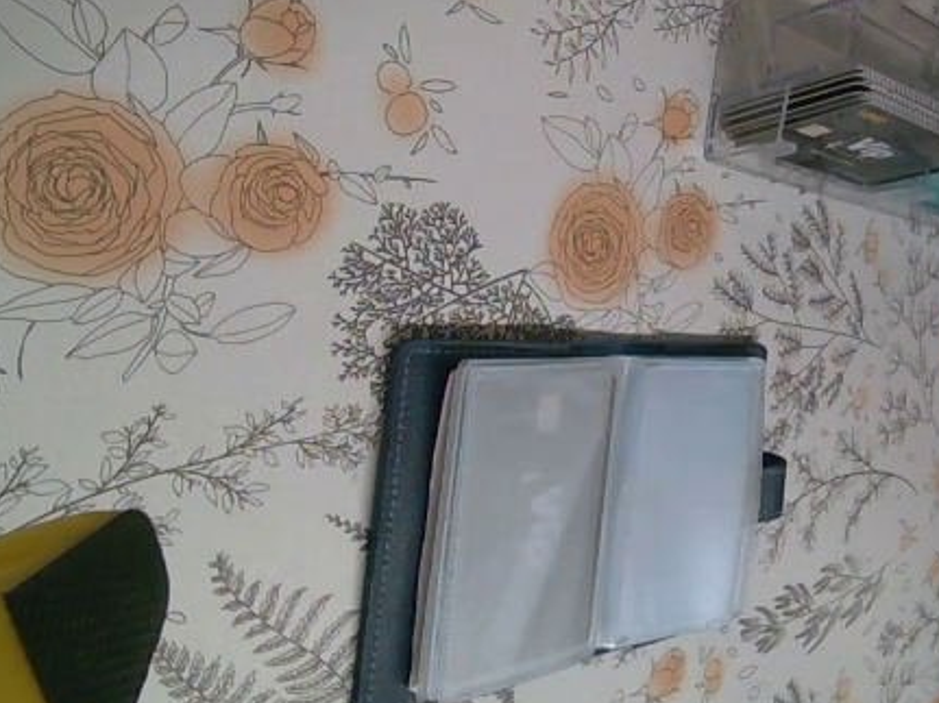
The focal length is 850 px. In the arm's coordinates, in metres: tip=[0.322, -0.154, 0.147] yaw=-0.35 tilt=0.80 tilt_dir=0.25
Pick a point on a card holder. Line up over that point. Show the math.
Card holder: at (421, 364)
Where the gripper would land: (200, 374)
Error right in the picture: about 0.056 m
Error up in the picture: about -0.004 m
Picture right, in the arm's axes = (cos(yaw), sin(yaw)) = (cos(-0.35), sin(-0.35)) = (0.939, -0.343)
Picture up, in the arm's axes = (-sin(yaw), cos(yaw)) = (0.343, 0.939)
Move = error right * picture right + error up * picture up = 0.056 * (0.939, -0.343) + (-0.004) * (0.343, 0.939) = (0.051, -0.023) m
New position = tip + move = (0.322, -0.154) + (0.051, -0.023) = (0.373, -0.177) m
Length of the move = sqrt(0.051^2 + (-0.023)^2) = 0.056 m
Lined up to begin with (within 0.02 m)? 0.056 >= 0.02, so no
